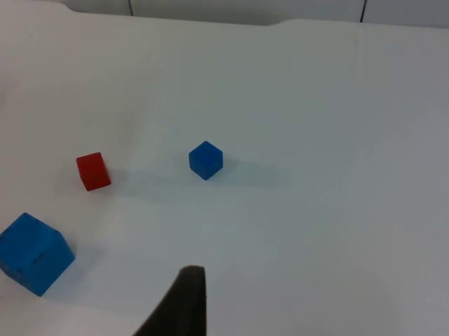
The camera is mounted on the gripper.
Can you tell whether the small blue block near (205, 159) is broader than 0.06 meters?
No
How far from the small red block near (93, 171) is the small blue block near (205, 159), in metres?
About 0.126 meters
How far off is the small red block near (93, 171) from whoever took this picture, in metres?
About 0.481 meters
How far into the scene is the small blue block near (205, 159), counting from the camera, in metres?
About 0.487 meters
